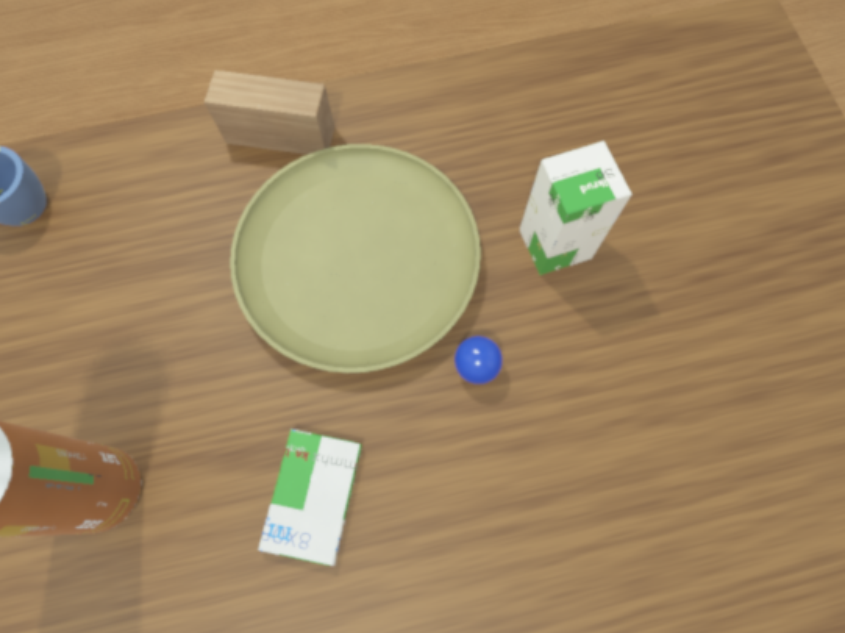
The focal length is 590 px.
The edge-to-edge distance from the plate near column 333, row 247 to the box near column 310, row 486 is 0.042 m.
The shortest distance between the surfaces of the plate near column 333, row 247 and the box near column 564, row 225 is 0.034 m.
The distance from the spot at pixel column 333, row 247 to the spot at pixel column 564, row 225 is 0.168 m.
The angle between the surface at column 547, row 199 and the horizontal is 90 degrees.
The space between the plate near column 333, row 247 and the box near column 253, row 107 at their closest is 0.005 m.
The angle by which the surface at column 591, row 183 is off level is 0 degrees.
